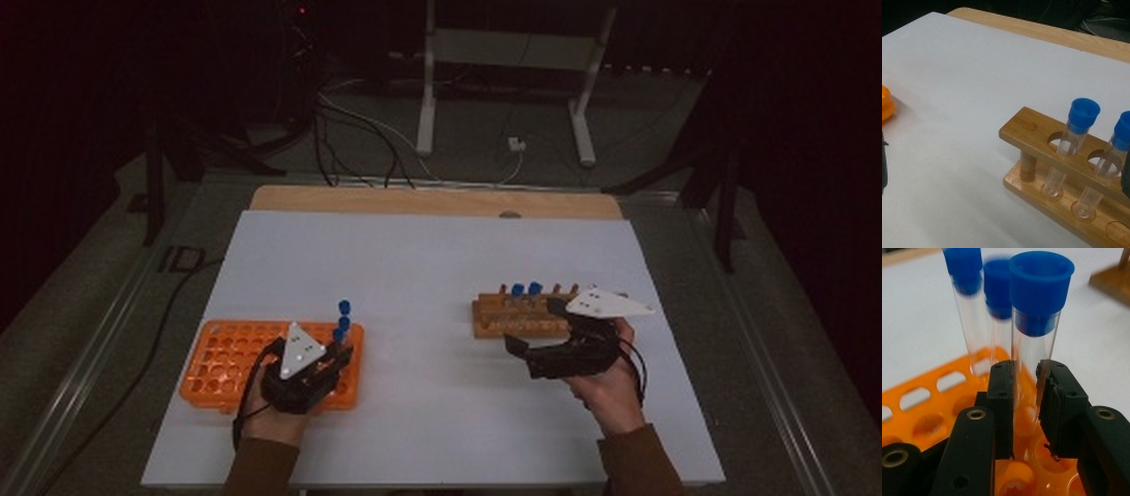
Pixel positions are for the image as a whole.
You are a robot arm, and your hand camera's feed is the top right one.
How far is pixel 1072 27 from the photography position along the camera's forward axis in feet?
5.811

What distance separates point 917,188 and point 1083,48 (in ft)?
1.255

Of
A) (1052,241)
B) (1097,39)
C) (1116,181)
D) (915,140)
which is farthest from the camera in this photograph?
(1097,39)

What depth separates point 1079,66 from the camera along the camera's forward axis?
39.2cm

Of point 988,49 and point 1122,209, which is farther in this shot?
point 988,49

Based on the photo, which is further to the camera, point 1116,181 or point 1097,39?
point 1097,39

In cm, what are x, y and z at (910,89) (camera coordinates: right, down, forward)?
(-15.4, -5.5, 37.8)

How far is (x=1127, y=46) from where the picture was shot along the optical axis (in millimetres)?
462

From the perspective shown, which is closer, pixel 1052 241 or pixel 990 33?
pixel 1052 241

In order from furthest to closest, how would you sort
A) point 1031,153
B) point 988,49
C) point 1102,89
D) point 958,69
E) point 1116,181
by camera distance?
point 988,49 > point 958,69 > point 1102,89 > point 1031,153 > point 1116,181

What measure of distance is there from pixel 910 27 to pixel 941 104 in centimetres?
31.5

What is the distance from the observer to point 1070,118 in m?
0.156

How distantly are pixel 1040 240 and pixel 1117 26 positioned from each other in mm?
1931

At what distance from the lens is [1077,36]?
1.653ft

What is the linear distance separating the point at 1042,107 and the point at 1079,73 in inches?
3.78

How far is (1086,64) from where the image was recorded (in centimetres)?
39.6

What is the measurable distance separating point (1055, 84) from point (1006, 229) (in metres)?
0.223

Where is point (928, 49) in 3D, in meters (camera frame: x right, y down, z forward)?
(-0.155, -0.148, 0.470)

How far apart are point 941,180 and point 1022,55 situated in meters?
0.266

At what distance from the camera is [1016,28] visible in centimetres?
54.5

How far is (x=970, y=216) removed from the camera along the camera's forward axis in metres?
0.228

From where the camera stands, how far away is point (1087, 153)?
16.9 centimetres

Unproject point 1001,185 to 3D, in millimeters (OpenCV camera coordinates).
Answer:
(-5, 64, 250)
